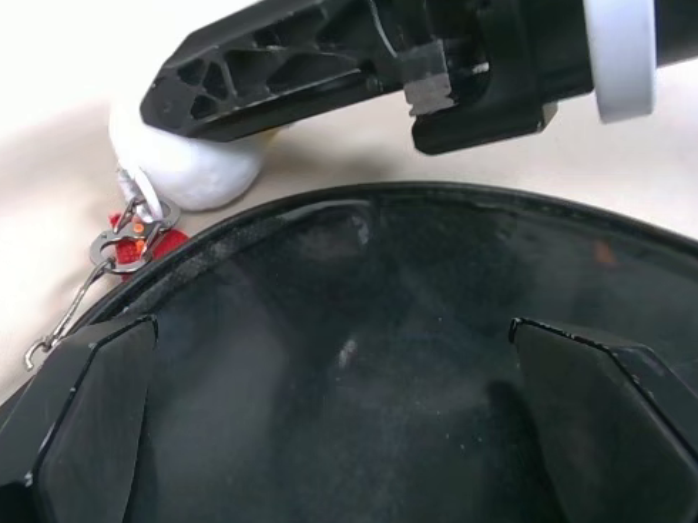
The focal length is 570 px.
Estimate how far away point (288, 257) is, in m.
0.128
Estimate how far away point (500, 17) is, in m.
0.097
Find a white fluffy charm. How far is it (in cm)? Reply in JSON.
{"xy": [201, 174], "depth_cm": 14.4}
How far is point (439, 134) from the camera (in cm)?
12.0
